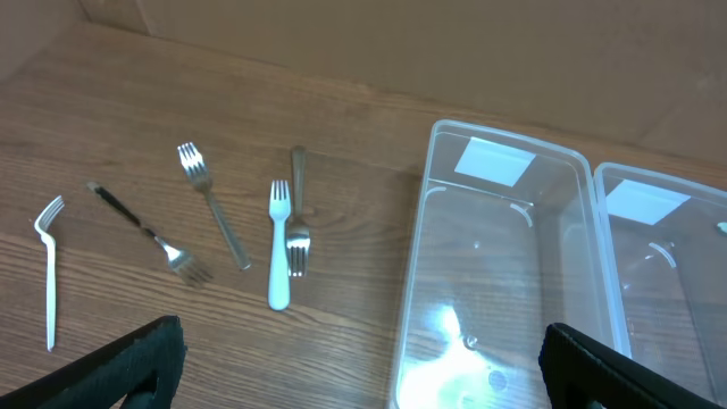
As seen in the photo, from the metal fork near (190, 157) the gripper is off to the right.
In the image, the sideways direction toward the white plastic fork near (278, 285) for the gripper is left.
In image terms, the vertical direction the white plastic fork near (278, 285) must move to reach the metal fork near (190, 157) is up.
